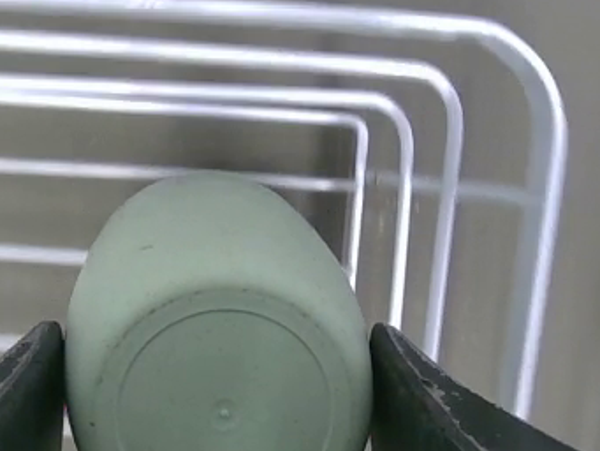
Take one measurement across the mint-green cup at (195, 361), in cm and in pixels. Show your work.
Real span ≈ 5.2 cm
Opposite edges: (67, 361), (368, 361)
Span in pixels = 368 − 67 = 301 px
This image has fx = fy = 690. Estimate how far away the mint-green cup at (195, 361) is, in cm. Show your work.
Distance from the camera = focal length × real span / span in pixels = 690 × 5.2 / 301 = 11.9 cm
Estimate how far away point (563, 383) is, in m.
0.26
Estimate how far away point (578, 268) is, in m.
0.25
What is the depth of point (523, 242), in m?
0.25
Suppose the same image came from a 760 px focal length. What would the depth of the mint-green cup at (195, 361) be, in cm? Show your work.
Distance from the camera = focal length × real span / span in pixels = 760 × 5.2 / 301 = 13.1 cm
